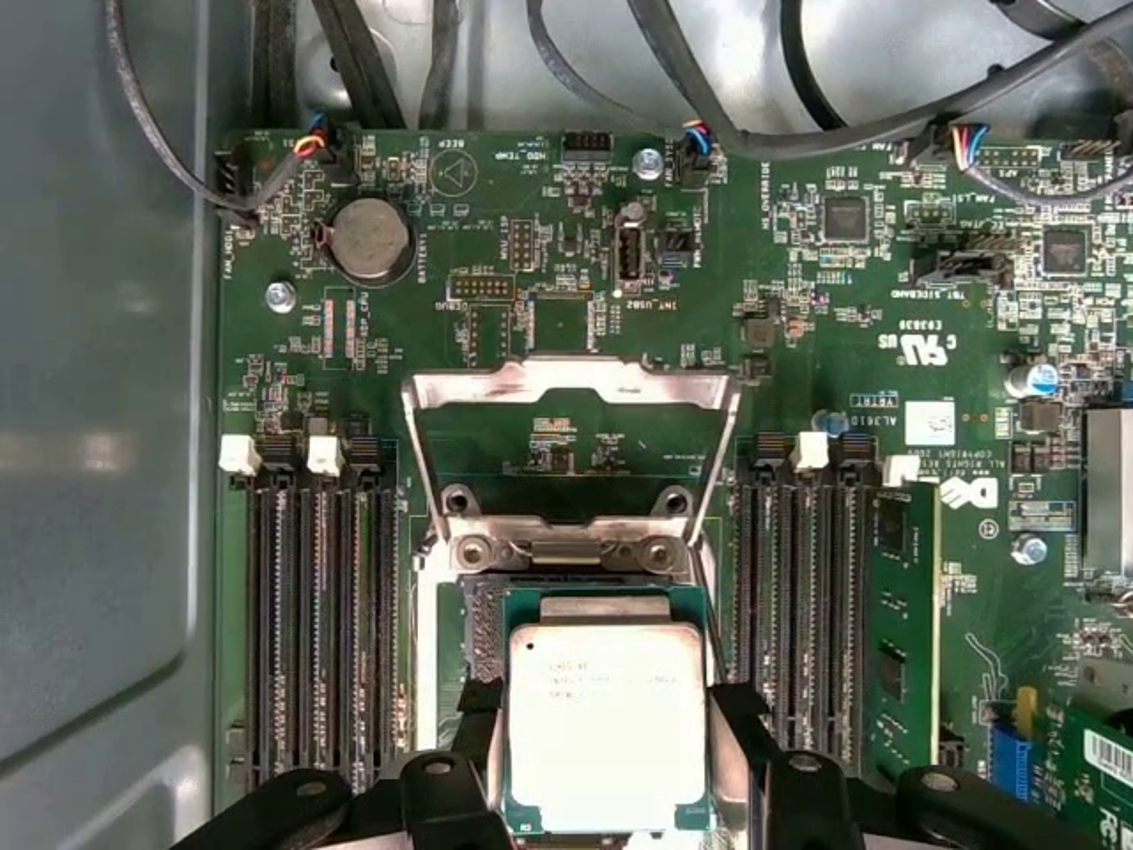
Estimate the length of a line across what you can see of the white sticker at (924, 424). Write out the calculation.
Physical size ≈ 1.3 cm
Opposite edges: (905, 424), (955, 424)
Apparent size = 955 − 905 = 50 px
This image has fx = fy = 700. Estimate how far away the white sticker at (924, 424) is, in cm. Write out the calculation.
Distance = focal length × physical size ÷ apparent size = 700 × 1.3 ÷ 50 = 18.2 cm
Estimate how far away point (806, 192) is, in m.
0.182
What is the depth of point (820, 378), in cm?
18.1
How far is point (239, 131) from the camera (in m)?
0.180
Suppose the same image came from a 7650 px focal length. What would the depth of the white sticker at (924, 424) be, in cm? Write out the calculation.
Distance = focal length × physical size ÷ apparent size = 7650 × 1.3 ÷ 50 = 198.9 cm
